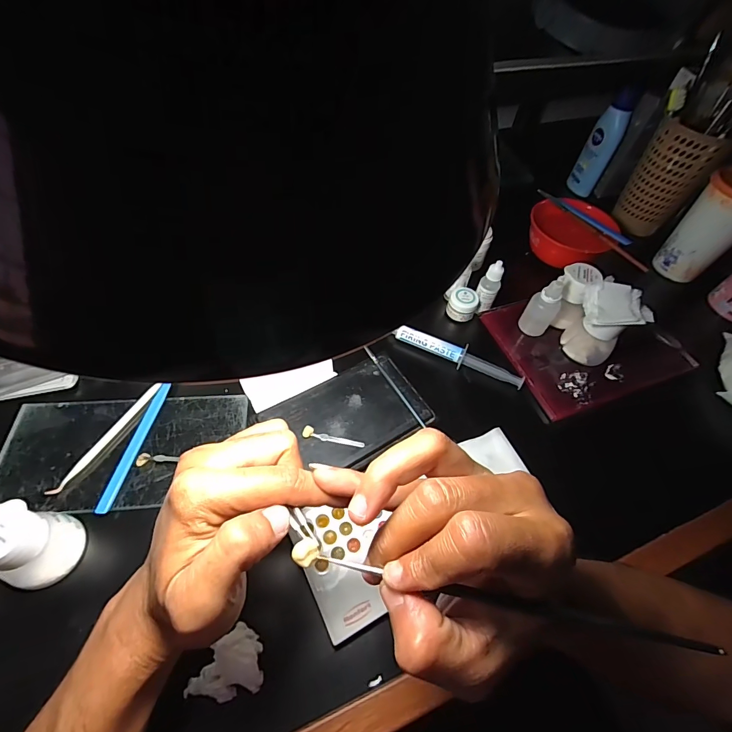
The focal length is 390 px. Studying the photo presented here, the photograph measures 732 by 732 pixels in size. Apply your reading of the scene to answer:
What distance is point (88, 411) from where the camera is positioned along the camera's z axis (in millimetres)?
356

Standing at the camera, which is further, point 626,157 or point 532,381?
point 626,157

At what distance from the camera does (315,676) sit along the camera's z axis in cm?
27.7

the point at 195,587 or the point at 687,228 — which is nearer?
the point at 195,587

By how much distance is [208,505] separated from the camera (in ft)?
0.594

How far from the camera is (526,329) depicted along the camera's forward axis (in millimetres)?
441

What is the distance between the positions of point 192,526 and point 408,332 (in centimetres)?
29.8

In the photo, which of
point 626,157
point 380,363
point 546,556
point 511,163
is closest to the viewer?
point 546,556

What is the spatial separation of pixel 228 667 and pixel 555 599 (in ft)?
0.685

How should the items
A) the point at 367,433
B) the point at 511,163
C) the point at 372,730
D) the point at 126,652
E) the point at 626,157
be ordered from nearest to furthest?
the point at 126,652, the point at 372,730, the point at 367,433, the point at 626,157, the point at 511,163

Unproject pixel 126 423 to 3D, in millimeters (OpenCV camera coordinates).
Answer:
(-217, 52, 351)

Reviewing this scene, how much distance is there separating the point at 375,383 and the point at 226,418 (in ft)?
0.479

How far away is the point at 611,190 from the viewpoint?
0.605m

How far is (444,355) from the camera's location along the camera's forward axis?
0.415 meters

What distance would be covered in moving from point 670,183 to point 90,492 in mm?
744

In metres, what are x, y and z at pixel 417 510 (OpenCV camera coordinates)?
(0.022, 0.062, 0.167)

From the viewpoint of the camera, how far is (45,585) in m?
0.277

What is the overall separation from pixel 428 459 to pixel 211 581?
106 mm

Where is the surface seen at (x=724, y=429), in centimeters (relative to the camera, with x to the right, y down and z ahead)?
(41.1, 7.3, 44.4)

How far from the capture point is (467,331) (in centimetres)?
47.5

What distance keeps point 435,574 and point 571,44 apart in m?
0.619

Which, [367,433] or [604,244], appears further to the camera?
[604,244]

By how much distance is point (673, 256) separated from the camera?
51.0cm
